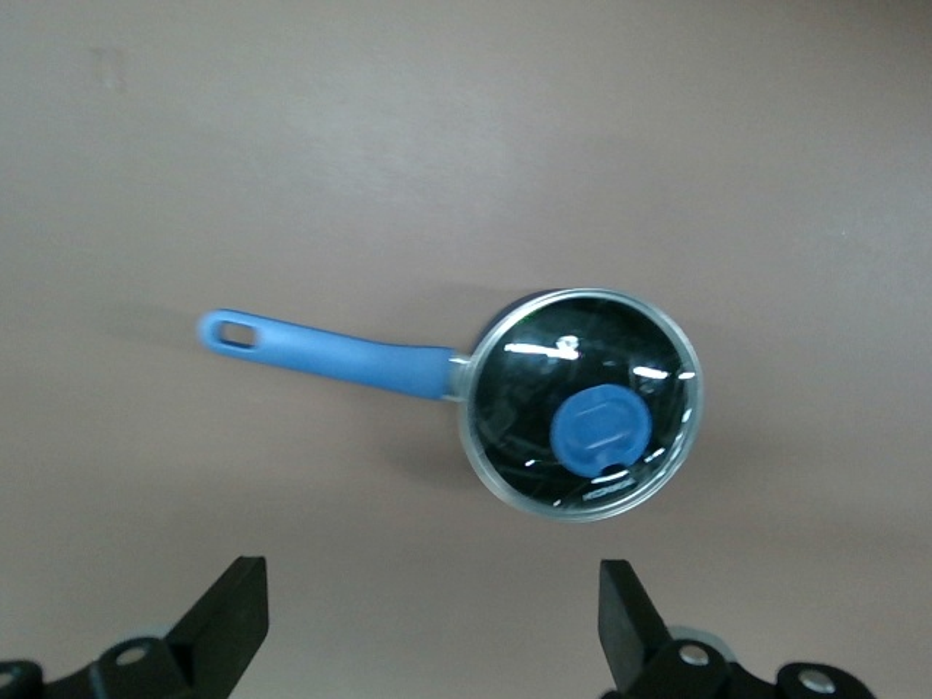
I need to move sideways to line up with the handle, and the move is 84 mm left.
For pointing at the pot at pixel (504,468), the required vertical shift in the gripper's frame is down.
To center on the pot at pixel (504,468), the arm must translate right.
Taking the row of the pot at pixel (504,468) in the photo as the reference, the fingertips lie below it.
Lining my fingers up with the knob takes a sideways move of 91 mm right.
